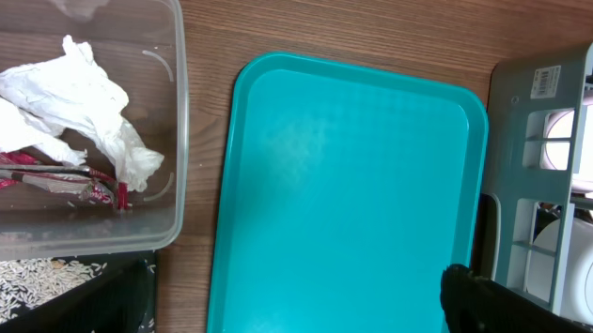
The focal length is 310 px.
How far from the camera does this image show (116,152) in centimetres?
26.6

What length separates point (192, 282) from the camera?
31.7cm

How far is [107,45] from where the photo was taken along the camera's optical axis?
28.9cm

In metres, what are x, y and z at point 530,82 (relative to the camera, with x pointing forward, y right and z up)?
(0.334, 0.259, 0.094)

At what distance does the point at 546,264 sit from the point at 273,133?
31.1 cm

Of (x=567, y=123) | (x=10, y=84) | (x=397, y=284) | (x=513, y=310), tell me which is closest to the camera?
(x=513, y=310)

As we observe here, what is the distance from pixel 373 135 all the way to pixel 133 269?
30.3 cm

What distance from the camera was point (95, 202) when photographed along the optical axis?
0.29 meters

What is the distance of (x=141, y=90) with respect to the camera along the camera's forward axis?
298 millimetres

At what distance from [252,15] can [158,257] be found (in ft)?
0.88

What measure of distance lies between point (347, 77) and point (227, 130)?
0.14m

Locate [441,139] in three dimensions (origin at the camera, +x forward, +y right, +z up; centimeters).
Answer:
(37.0, 17.6, 3.3)

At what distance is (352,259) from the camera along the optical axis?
35.2 centimetres

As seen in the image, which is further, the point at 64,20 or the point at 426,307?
the point at 426,307

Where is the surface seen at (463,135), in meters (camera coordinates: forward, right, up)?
(0.376, 0.208, 0.039)

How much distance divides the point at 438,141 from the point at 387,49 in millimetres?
126

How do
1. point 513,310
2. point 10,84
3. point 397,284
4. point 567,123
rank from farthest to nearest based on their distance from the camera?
point 397,284
point 567,123
point 10,84
point 513,310

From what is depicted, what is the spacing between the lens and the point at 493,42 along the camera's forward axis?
15.07 inches

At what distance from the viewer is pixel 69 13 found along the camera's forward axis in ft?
0.92

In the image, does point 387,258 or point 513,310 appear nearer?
point 513,310

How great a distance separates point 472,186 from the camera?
0.37 metres

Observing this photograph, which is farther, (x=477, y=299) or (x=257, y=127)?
(x=257, y=127)

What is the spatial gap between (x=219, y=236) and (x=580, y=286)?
370 mm
